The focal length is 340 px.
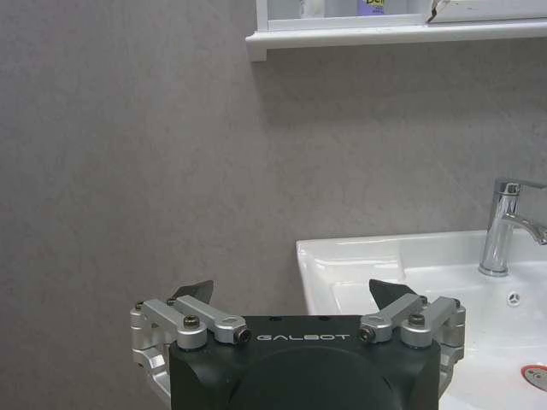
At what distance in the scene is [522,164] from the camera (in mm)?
698

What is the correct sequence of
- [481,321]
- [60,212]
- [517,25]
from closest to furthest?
[517,25]
[481,321]
[60,212]

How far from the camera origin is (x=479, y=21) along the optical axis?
536 millimetres

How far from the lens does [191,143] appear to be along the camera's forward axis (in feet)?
2.227

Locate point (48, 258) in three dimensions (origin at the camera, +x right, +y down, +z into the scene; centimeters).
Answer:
(-49.6, 10.7, 72.5)

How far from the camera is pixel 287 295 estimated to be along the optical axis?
0.756 meters

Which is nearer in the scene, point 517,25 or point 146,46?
point 517,25

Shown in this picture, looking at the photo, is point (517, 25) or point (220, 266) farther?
point (220, 266)

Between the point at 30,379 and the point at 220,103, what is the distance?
786mm

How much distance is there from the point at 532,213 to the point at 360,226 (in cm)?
37.4

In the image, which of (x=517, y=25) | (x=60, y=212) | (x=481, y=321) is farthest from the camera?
(x=60, y=212)

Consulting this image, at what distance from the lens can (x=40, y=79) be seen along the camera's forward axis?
0.648 meters

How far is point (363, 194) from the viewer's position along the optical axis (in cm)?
70.6

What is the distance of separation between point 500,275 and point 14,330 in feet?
3.476

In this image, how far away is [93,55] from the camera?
64.0cm

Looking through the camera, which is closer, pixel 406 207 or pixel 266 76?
pixel 266 76

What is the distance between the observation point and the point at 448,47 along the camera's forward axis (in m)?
0.644

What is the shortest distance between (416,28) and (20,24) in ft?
2.345

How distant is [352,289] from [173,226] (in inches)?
15.30

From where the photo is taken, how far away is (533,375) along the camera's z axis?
22.61 inches

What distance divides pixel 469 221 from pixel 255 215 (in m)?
0.464

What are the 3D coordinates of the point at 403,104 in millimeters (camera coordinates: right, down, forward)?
(255, -209, 667)

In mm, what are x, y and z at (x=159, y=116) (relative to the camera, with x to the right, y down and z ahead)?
(-232, -185, 666)
